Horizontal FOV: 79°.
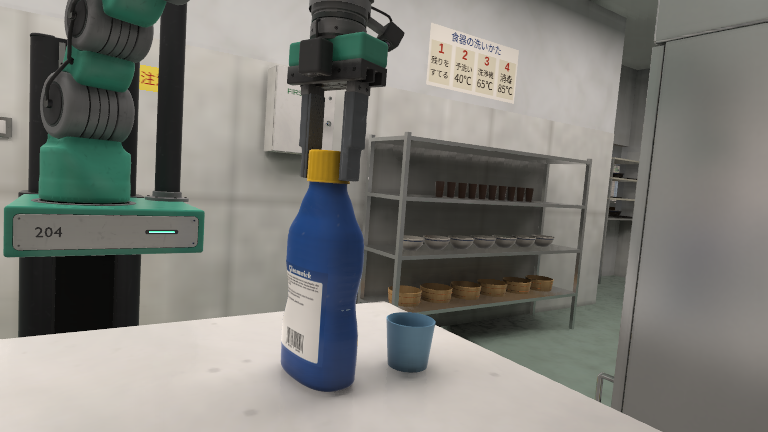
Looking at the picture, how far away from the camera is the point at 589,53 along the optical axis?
13.785ft

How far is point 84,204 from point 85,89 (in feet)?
0.645

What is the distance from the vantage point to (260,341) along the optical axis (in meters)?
0.652

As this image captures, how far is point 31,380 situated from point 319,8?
501mm

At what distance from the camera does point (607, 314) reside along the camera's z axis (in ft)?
14.075

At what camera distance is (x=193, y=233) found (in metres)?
0.853

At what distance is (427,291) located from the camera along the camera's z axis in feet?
10.133

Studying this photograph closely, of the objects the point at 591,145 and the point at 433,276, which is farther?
the point at 591,145

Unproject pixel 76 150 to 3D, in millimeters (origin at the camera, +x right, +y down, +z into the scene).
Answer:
(-530, -113, 800)

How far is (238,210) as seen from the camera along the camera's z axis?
2613 millimetres

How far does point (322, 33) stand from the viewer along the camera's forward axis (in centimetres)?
50.1

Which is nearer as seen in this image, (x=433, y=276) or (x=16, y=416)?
(x=16, y=416)

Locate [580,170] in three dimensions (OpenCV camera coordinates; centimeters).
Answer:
(182.0, -42.1, 430.3)

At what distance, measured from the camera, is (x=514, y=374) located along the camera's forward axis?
0.602 m

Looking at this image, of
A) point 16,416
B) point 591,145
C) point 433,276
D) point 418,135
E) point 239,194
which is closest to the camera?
point 16,416

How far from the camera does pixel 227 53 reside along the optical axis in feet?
8.175

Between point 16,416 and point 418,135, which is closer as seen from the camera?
point 16,416

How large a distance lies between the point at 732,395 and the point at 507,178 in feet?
10.723

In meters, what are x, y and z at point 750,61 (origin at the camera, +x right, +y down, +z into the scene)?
(0.469, -0.198, 0.594)

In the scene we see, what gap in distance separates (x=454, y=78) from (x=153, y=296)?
7.933ft

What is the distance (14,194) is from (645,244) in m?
2.453

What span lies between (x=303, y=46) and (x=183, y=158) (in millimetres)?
2159

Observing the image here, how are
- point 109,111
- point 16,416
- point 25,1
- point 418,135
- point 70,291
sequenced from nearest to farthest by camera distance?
point 16,416
point 109,111
point 70,291
point 25,1
point 418,135
